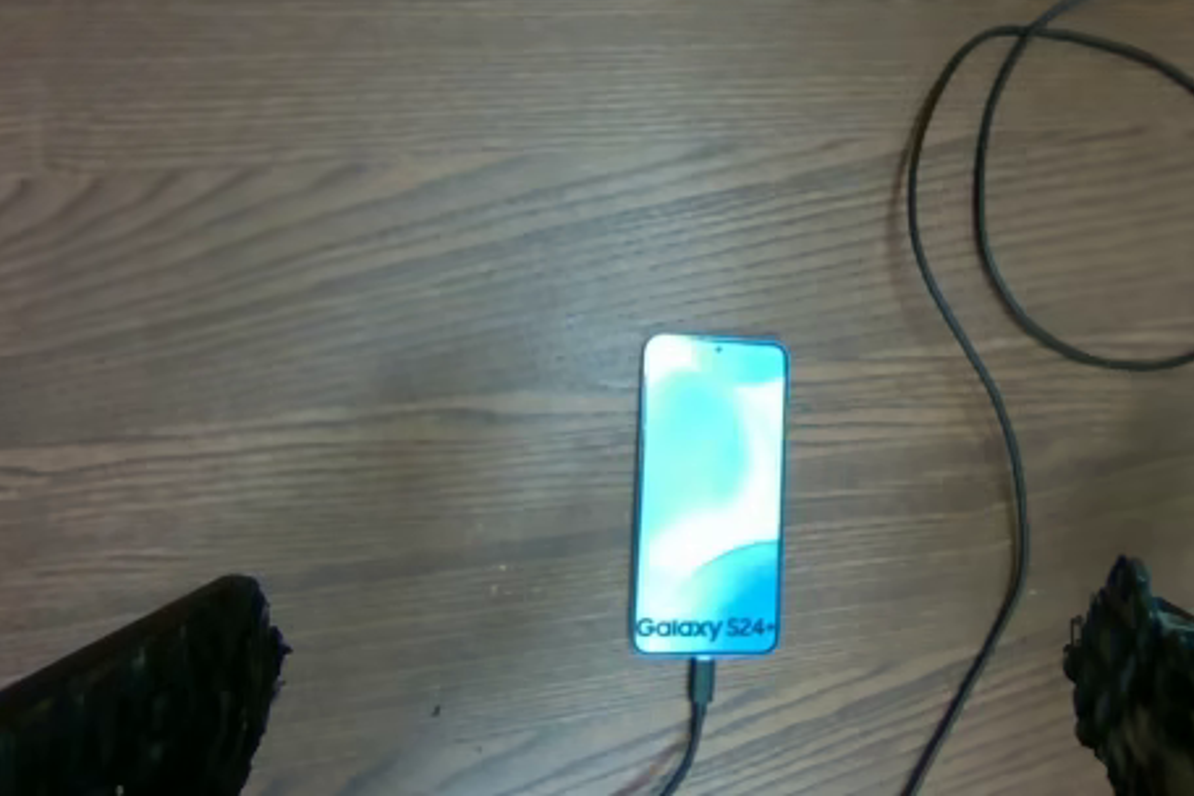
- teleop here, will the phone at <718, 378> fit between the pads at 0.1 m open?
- Yes.
